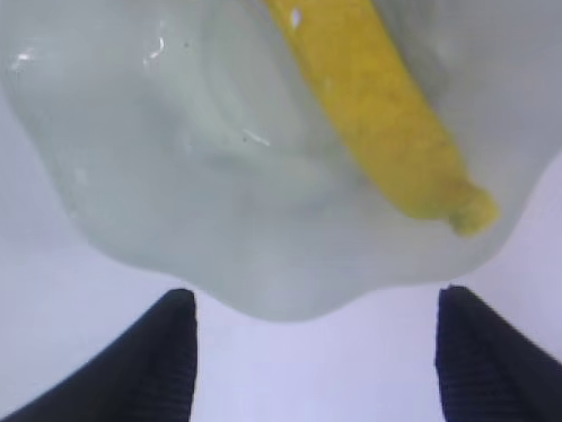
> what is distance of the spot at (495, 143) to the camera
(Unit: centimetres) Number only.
23.8
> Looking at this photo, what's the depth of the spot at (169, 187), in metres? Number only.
0.258
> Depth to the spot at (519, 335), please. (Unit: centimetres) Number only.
9.5
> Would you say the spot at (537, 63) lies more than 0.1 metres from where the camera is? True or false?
True
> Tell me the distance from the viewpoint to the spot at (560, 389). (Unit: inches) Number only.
3.1
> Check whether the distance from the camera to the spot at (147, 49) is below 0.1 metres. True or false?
False
